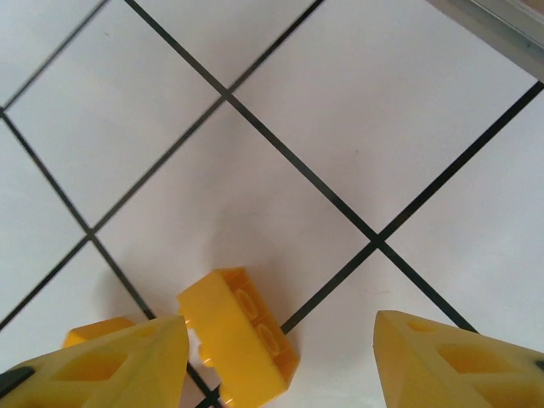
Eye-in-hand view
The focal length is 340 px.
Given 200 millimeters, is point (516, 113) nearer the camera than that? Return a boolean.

true

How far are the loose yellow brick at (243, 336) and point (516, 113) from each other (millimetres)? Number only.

140

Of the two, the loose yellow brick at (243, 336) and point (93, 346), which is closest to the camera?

point (93, 346)

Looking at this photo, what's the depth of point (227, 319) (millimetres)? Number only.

122

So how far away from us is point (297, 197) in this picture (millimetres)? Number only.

152

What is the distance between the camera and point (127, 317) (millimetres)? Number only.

161

